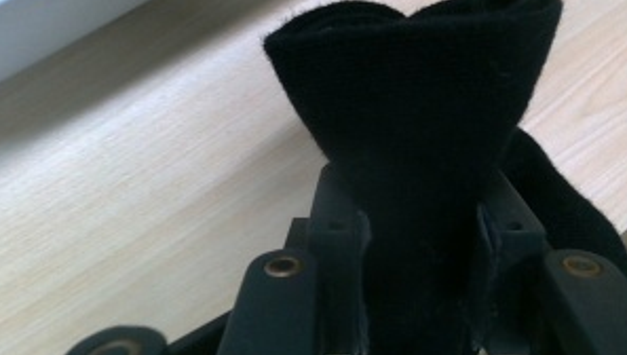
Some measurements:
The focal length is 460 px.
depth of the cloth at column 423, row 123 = 0.074 m
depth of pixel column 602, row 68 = 0.220 m
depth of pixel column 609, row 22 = 0.217 m
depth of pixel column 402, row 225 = 0.089 m
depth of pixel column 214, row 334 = 0.071 m
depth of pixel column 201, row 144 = 0.193 m
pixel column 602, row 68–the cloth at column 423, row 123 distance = 0.203 m
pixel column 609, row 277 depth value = 0.064 m
